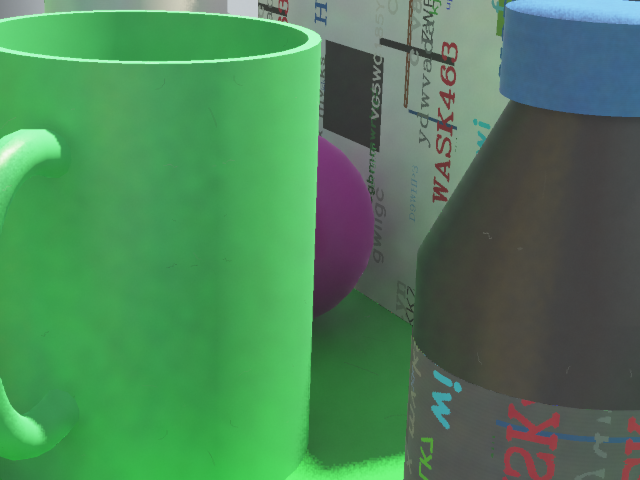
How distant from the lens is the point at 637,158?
17.6 cm

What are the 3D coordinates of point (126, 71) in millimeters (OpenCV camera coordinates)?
(-41, -36, 259)

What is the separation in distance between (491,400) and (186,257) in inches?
4.33

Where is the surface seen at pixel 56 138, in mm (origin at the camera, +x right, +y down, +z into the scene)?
(-56, -22, 262)

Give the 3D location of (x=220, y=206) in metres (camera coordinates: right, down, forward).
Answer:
(-0.022, -0.007, 0.274)

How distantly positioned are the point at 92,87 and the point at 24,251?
0.044m

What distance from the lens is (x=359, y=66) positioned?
424mm

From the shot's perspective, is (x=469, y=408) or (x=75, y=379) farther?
(x=75, y=379)

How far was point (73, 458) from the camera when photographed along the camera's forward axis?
0.289 m

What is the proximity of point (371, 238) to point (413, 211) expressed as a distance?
1.8 centimetres

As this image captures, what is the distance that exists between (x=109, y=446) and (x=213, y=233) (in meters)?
0.057

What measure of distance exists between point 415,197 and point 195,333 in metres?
0.140

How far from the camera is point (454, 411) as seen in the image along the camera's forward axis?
0.613 ft

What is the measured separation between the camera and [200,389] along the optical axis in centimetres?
28.6

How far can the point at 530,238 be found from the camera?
17.7cm

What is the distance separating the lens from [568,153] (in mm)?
177

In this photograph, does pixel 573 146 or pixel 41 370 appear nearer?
pixel 573 146

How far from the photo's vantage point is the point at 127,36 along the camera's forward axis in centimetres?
33.7

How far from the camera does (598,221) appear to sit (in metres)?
0.174

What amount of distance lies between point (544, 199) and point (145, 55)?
0.187 m

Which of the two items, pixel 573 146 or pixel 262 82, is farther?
pixel 262 82
